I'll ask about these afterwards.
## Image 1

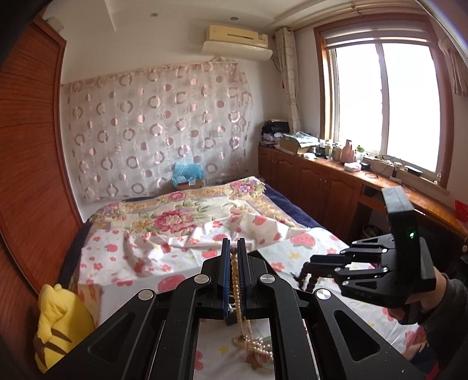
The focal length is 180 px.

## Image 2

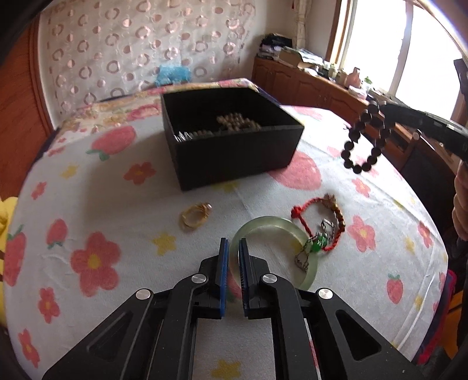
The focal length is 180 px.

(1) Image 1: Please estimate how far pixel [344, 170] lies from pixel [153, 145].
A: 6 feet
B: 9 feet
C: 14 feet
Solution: A
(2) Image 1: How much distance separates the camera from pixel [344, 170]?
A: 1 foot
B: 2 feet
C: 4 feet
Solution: C
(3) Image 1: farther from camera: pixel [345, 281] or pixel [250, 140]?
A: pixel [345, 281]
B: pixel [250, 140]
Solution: B
